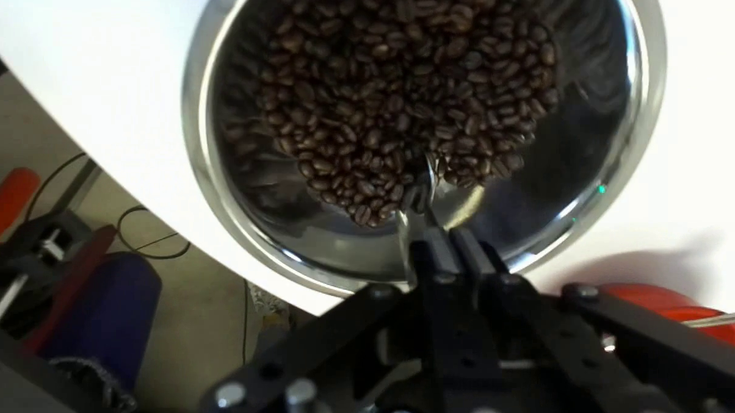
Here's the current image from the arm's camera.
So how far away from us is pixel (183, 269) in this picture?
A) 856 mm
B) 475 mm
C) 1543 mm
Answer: C)
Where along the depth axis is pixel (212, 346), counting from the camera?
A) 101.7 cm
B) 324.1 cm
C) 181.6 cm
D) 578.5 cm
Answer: C)
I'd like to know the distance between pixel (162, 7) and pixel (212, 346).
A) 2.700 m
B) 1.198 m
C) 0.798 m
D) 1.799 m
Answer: D)
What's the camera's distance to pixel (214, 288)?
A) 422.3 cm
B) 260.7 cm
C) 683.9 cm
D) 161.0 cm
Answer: D)
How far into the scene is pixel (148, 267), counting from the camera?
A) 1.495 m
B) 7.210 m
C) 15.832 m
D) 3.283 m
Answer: A)
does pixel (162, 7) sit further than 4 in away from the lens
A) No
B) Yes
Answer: B)
